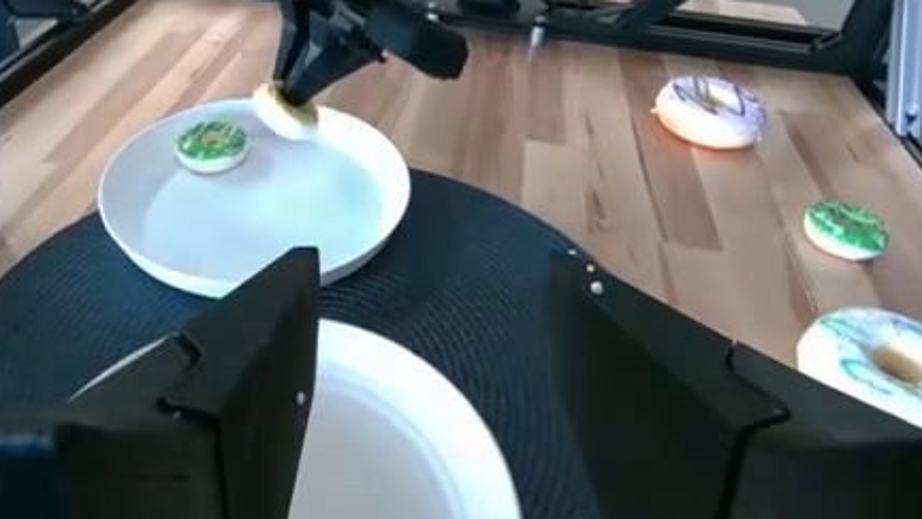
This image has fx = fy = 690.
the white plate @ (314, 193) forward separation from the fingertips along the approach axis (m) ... 0.335
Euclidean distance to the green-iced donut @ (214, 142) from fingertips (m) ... 0.398
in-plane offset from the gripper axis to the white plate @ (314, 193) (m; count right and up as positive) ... [-0.057, -0.120]
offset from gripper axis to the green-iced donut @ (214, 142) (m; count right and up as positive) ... [-0.129, -0.094]
